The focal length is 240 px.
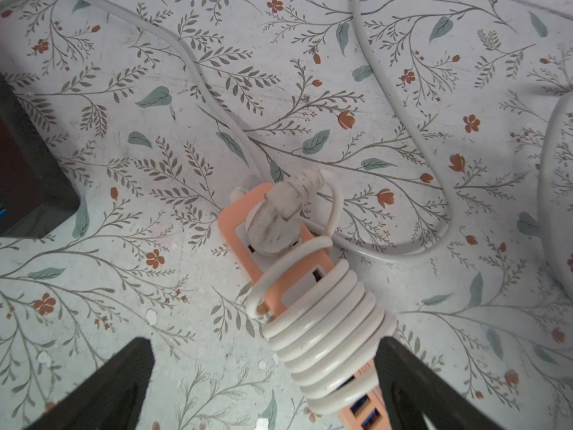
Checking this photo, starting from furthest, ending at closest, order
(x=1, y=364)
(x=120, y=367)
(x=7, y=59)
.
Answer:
(x=7, y=59)
(x=1, y=364)
(x=120, y=367)

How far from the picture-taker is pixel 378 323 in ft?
0.463

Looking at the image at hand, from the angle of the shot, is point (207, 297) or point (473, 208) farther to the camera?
point (473, 208)

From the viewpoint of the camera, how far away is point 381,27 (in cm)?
23.3

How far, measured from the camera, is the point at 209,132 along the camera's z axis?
20.6 centimetres

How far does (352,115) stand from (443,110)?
8.3cm

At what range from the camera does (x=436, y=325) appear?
0.652ft

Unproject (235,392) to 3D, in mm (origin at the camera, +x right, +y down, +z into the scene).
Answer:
(-39, 125, 180)

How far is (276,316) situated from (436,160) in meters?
0.184

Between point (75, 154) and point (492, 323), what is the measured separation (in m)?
0.367

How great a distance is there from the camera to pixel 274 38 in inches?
8.78

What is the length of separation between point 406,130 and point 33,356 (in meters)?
0.348

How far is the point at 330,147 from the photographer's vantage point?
213 mm

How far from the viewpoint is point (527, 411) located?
0.641 ft

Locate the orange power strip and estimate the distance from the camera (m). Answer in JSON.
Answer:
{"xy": [230, 223], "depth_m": 0.158}

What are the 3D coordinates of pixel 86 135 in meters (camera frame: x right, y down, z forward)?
(-0.175, -0.065, 0.197)

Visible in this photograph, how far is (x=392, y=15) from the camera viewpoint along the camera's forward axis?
236 millimetres

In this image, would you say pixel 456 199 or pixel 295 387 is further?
pixel 456 199
